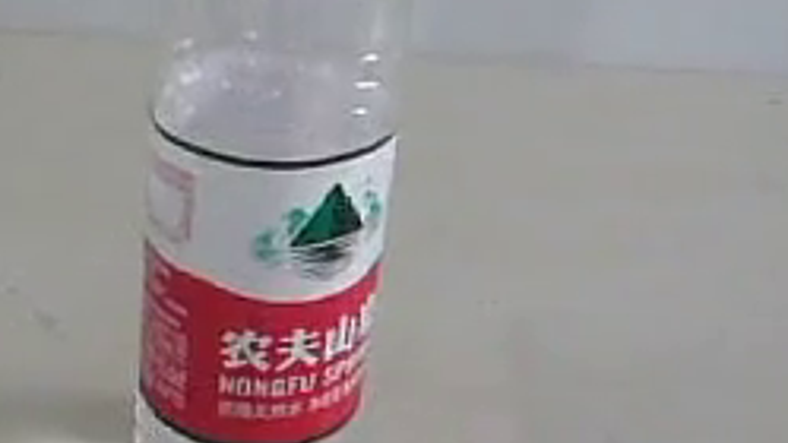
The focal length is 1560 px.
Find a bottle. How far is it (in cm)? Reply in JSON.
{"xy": [270, 166], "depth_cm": 37.1}
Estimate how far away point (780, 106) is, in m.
0.689
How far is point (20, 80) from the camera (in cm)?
66.4
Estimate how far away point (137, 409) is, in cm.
44.7
